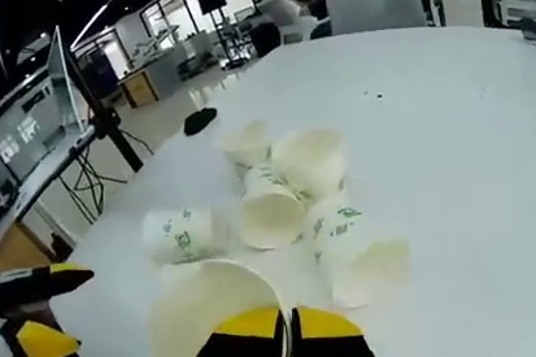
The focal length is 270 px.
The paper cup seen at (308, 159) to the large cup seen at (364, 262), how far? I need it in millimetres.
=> 114
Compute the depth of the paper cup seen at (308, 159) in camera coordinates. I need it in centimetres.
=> 26.1
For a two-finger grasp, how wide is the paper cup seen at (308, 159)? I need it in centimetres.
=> 7.0
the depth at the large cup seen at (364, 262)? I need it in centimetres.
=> 19.0
